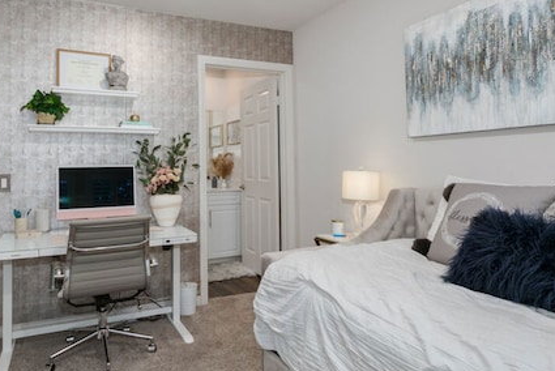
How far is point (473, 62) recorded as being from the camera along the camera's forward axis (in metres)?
2.32

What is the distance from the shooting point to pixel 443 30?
245 centimetres

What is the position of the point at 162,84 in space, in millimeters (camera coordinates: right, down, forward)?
(-995, -874, 3261)

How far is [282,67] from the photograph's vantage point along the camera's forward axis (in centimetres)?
389

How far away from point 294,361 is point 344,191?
1.55 m

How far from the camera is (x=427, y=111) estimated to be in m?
2.61

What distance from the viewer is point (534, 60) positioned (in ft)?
6.72

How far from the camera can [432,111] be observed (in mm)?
2575

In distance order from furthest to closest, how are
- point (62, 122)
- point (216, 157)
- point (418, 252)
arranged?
point (216, 157) > point (62, 122) > point (418, 252)

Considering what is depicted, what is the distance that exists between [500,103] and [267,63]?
2.18 meters

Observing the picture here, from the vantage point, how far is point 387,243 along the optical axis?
7.55 feet

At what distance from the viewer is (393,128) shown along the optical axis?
2.92 metres

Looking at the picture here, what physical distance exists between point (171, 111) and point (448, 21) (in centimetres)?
216

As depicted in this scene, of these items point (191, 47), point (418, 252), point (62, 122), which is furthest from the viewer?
point (191, 47)

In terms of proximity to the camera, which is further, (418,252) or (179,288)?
(179,288)

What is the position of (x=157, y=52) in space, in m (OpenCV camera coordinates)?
(-1.04, -1.14, 3.23)

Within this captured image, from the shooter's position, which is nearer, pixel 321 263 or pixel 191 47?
pixel 321 263

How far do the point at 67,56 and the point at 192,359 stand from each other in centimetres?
237

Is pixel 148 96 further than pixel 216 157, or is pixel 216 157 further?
pixel 216 157

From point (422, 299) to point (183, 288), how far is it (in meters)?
2.23

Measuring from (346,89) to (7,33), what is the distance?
8.74 feet

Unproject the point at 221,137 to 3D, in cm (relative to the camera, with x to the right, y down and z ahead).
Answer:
(-84, -71, 571)

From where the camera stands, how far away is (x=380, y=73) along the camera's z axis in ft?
9.76
